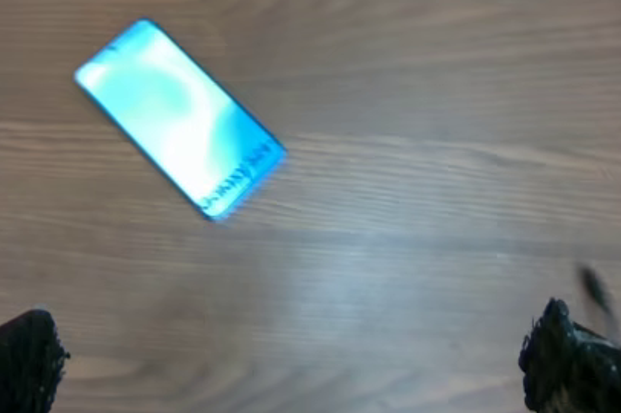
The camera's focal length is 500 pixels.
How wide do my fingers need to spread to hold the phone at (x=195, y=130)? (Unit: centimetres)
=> 7.2 centimetres
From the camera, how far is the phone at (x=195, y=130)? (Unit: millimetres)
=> 363 millimetres
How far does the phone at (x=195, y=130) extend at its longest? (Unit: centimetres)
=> 16.0 centimetres
